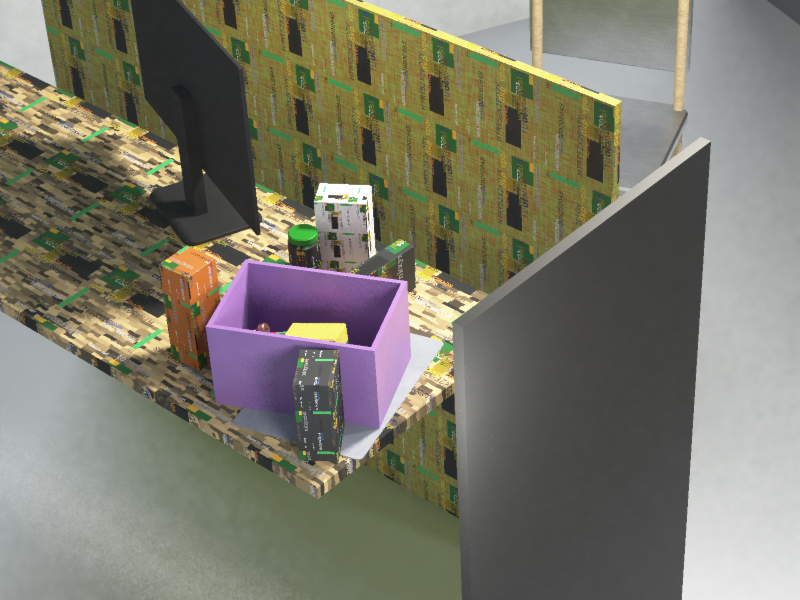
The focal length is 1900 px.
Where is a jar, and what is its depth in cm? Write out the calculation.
Location: (304, 247)
Edges: (288, 248), (319, 246)
Apparent size = √((319 - 288)² + (248 - 246)²) = 31 px
True size ≈ 5.8 cm
Distance = focal length · true size / apparent size = 1900 · 5.8 / 31 = 355.5 cm
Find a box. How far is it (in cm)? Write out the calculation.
Location: (344, 225)
Edges: (317, 229), (373, 225)
Apparent size = √((373 - 317)² + (229 - 225)²) = 56 px
True size ≈ 10.5 cm
Distance = focal length · true size / apparent size = 1900 · 10.5 / 56 = 356.2 cm
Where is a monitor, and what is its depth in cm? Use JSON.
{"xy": [199, 121], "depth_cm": 364.8}
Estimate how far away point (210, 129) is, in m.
3.60
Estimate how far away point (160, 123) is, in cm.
441.6
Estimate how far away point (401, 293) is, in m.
3.28
